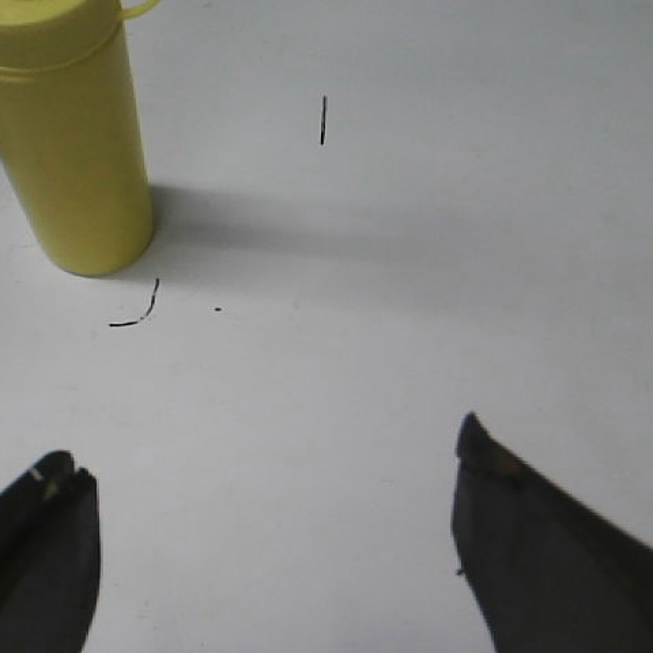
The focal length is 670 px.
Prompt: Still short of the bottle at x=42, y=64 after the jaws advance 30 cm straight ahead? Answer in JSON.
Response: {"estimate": false}

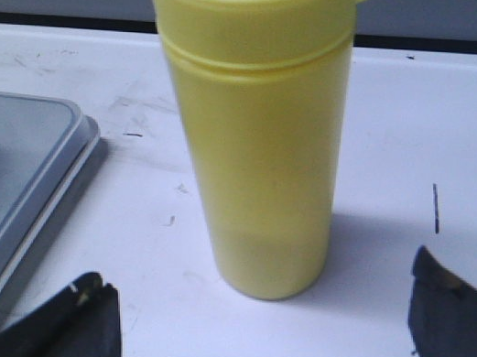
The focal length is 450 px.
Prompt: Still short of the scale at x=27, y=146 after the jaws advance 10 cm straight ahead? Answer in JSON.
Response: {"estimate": true}

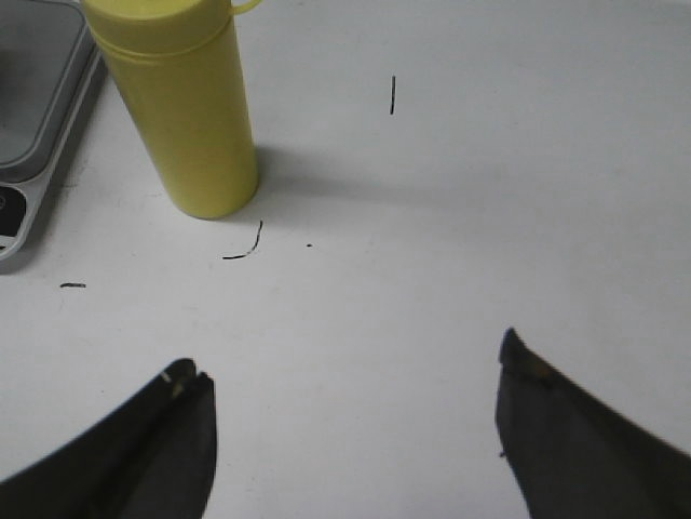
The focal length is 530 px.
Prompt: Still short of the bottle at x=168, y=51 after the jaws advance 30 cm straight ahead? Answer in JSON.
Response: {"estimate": false}

